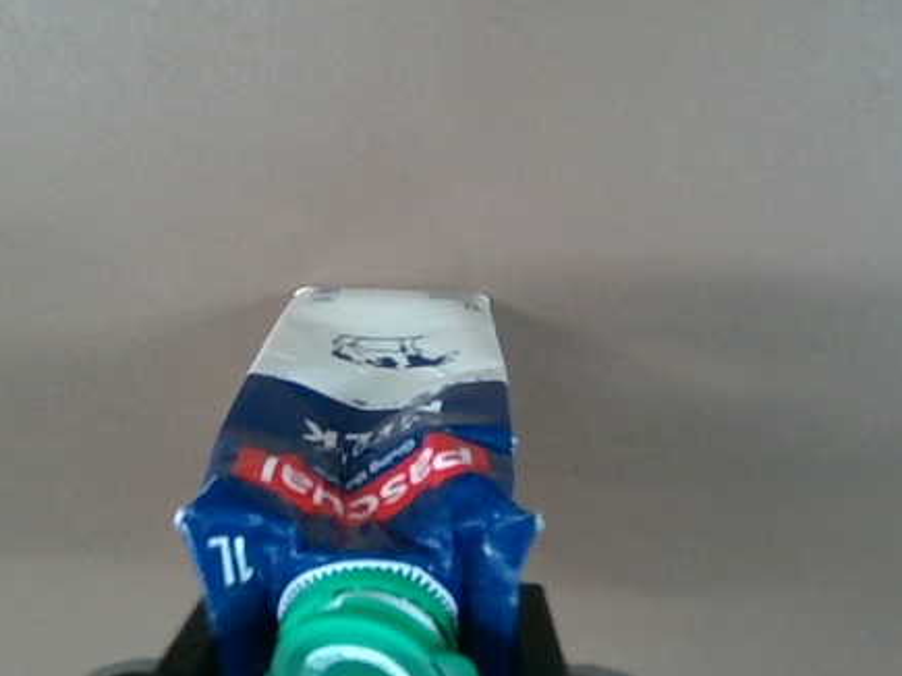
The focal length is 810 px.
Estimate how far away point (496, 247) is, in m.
0.307
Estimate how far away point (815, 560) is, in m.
0.337
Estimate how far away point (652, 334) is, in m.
0.314
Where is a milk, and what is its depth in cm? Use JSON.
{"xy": [368, 457], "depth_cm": 15.0}
